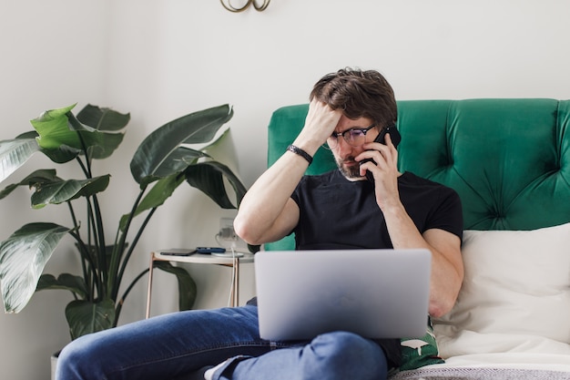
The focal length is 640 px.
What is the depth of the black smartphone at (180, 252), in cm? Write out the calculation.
Opposite edges: (159, 252), (195, 252)
True span across the line of sight ≈ 12.5 cm
Span in pixels = 195 - 159 = 36 px
Distance = focal length · true span / span in pixels = 640 · 12.5 / 36 = 222.2 cm
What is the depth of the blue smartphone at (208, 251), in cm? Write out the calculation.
Opposite edges: (194, 250), (225, 251)
True span across the line of sight ≈ 10.7 cm
Span in pixels = √((225 - 194)² + (251 - 250)²) = 31 px
Distance = focal length · true span / span in pixels = 640 · 10.7 / 31 = 220.9 cm
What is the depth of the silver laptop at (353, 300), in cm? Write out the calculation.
Opposite edges: (256, 296), (429, 293)
True span across the line of sight ≈ 28.5 cm
Span in pixels = √((429 - 256)² + (296 - 293)²) = 173 px
Distance = focal length · true span / span in pixels = 640 · 28.5 / 173 = 105.4 cm
